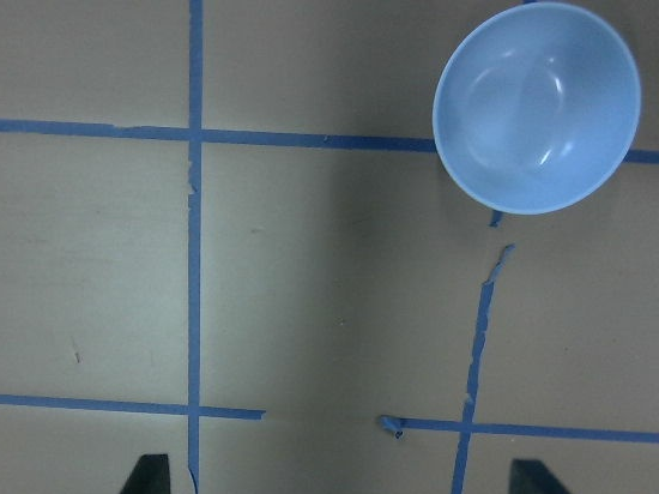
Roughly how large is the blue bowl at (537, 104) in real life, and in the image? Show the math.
Real size ≈ 13.6 cm
Edge pixels: (466, 37), (607, 178)
Size in the image = sqrt((607 - 466)^2 + (178 - 37)^2) = 199 px
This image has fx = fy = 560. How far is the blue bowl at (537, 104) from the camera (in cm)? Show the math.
Depth = focal length * real size / size in the image = 560 * 13.6 / 199 = 38.3 cm
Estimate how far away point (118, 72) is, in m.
0.424
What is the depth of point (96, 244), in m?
0.463
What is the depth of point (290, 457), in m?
0.510
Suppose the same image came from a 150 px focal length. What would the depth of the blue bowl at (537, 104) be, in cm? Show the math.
Depth = focal length * real size / size in the image = 150 * 13.6 / 199 = 10.3 cm
